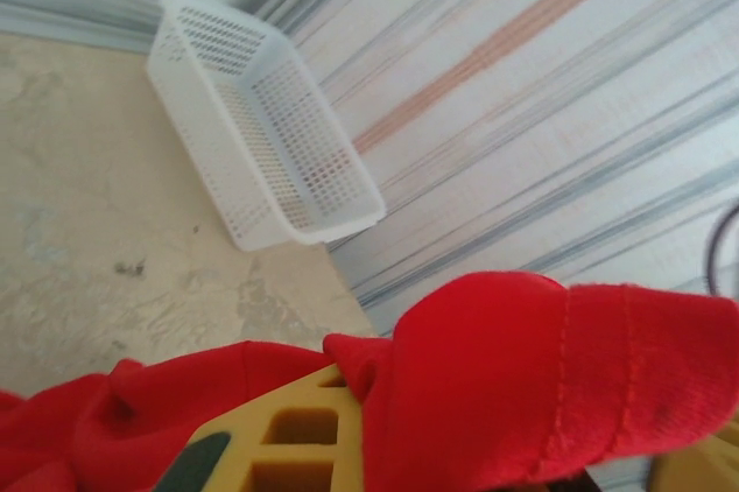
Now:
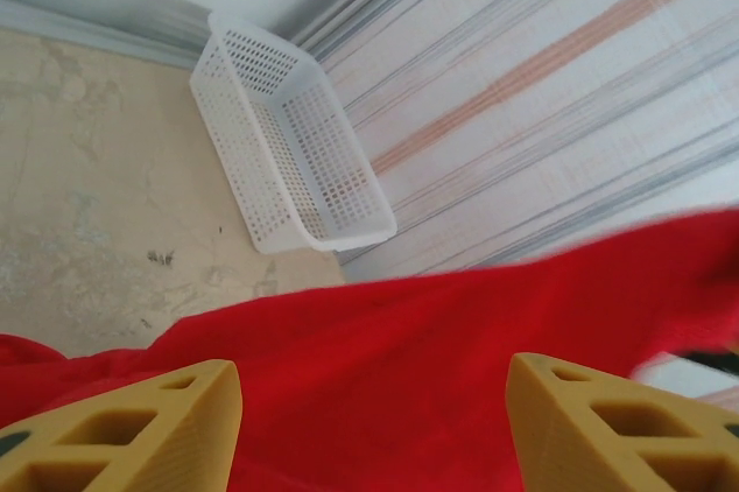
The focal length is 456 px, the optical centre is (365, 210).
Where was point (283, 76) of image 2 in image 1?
[251, 54]
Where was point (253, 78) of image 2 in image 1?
[217, 59]
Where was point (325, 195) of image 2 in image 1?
[307, 180]
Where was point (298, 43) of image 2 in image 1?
[265, 16]
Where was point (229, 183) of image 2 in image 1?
[200, 177]
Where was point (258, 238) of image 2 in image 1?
[238, 235]
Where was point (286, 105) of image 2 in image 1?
[256, 86]
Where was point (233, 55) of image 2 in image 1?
[192, 35]
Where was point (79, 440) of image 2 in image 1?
on the gripper
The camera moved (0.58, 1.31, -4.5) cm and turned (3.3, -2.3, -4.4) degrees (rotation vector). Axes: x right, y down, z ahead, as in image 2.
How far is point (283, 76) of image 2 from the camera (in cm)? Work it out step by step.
Match in image 1: (251, 54)
Lens distortion: small
Without the rotation = (251, 54) rotated by (-3.3, 2.3, 4.4) degrees = (283, 77)
Disparity in y = 77 - 76 = 1 px, too small to triangulate
Depth ≈ 77.6 cm
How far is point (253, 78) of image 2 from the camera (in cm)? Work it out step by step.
Match in image 1: (217, 59)
Lens distortion: small
Without the rotation = (217, 59) rotated by (-3.3, 2.3, 4.4) degrees = (250, 79)
Disparity in x = 250 - 253 = -3 px, too small to triangulate
Depth ≈ 73.7 cm
